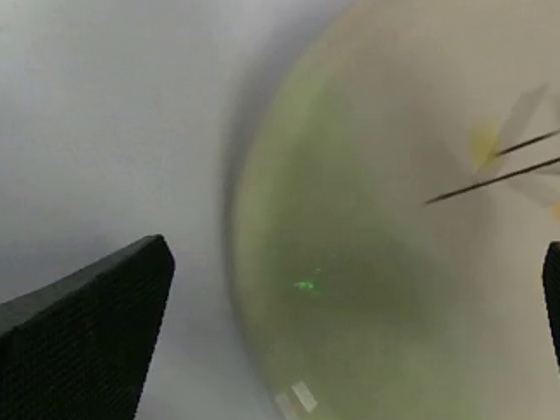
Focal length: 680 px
**What distance separates the spot at x=64, y=382 from the camera? Answer in a sentence.**
I'd say 11.0 cm.

**quick q: the spot at x=100, y=241 under 7.5 cm from the cam? Yes or no?**
No

**Compute the depth of the spot at x=195, y=379 in camera coordinates. Tell me briefly.**
20.7 cm.

**Hey, which is nearer the camera, the spot at x=212, y=276 or the spot at x=9, y=401? Tell me briefly.**
The spot at x=9, y=401.

**What is the distance between the spot at x=93, y=174 and the spot at x=195, y=379, measured point to point? Tell me briefly.**
Straight line: 6.9 cm.

**Kindly provide the distance between the spot at x=188, y=207 and the spot at x=9, y=401. Tell me briefly.**
Just about 10.1 cm.

**quick q: the spot at x=188, y=207 under 32 cm from the cam? Yes or no?**
Yes

